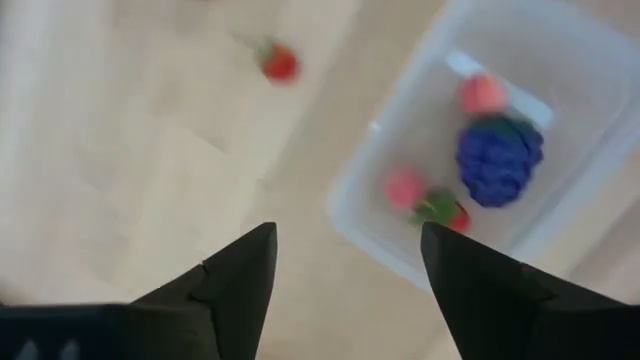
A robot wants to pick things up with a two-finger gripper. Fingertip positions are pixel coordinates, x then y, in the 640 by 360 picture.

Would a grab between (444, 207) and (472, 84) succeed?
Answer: No

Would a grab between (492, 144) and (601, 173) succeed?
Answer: No

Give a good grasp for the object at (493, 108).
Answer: [[440, 139], [543, 150]]

